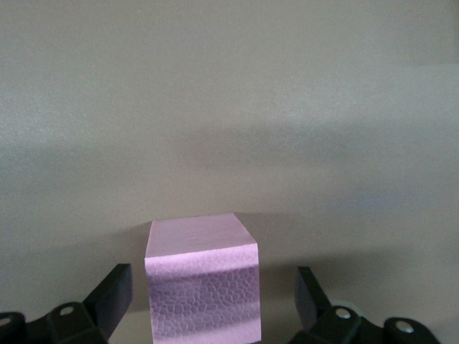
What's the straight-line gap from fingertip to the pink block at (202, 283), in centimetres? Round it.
Approximately 3 cm.
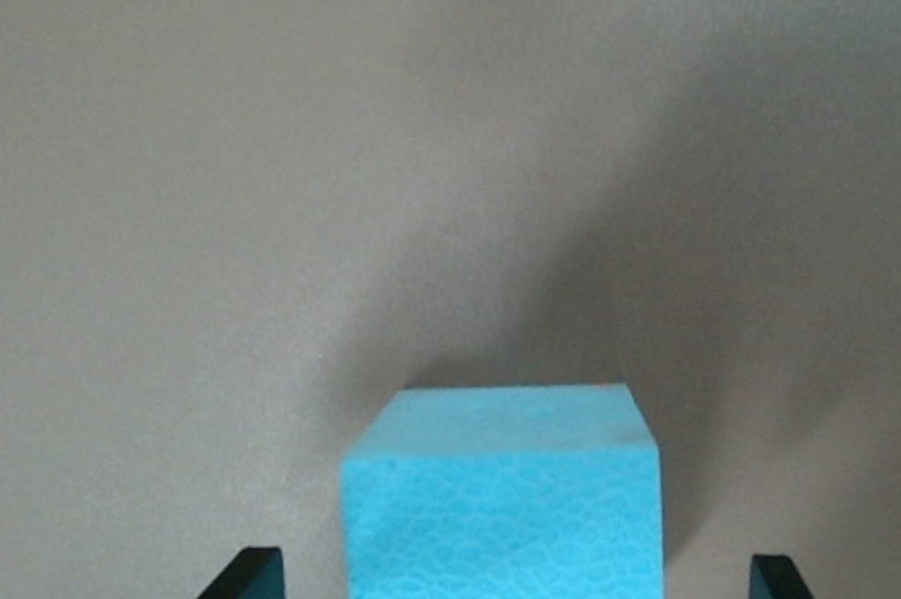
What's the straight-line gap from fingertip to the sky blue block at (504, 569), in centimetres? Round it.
Approximately 4 cm.
